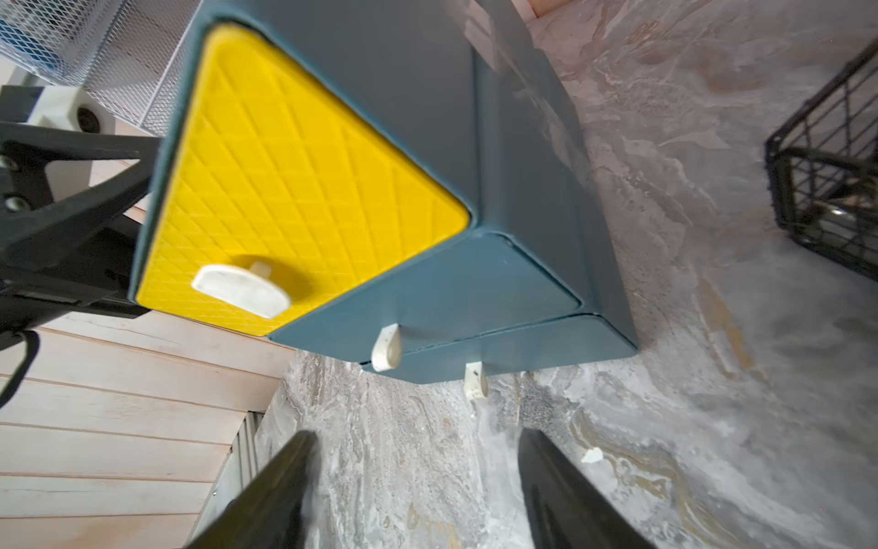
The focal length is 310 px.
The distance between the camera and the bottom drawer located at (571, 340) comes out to 6.3 in.
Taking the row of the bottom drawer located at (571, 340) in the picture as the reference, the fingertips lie below it.
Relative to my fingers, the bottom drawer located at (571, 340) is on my right.
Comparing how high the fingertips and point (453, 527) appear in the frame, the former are higher.
